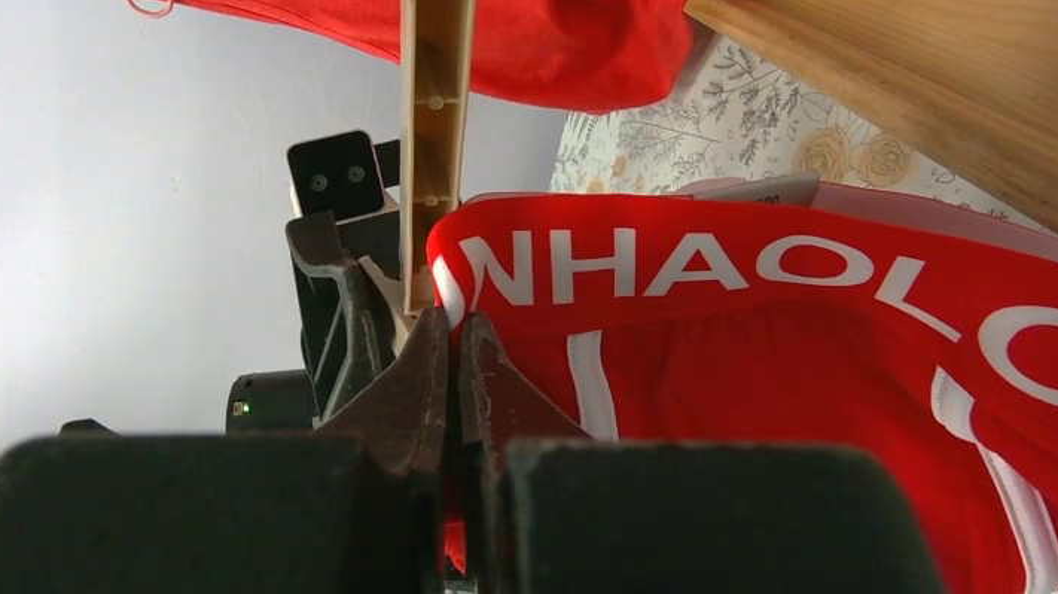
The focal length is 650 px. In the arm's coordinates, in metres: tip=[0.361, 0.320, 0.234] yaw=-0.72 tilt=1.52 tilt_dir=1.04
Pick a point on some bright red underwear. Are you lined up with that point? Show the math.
Bright red underwear: at (746, 322)
Going straight down, the gripper lands at: (586, 332)
Gap right in the picture ≈ 0.005 m
Gap up in the picture ≈ 0.005 m
Picture right, in the arm's axes = (cos(yaw), sin(yaw)) = (cos(-0.72), sin(-0.72)) = (0.752, -0.659)
Picture up, in the arm's axes = (-sin(yaw), cos(yaw)) = (0.659, 0.752)
Move = gap right × picture right + gap up × picture up = 0.005 × (0.752, -0.659) + 0.005 × (0.659, 0.752) = (0.007, 0.000) m
New position = tip + move = (0.361, 0.320) + (0.007, 0.000) = (0.368, 0.320) m
Length of the move = √(0.007² + 0.000²) = 0.007 m
Lined up (within 0.02 m)? 0.007 < 0.02, so yes
